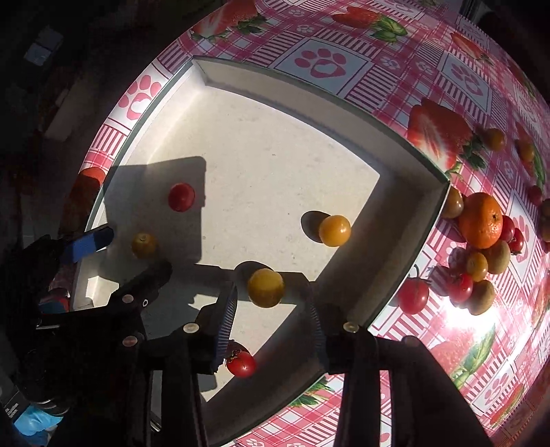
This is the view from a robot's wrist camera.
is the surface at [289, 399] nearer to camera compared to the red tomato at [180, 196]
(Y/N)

Y

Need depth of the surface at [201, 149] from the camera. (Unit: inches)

about 6.0 in

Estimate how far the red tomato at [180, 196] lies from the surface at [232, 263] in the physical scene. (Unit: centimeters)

about 5.9 cm

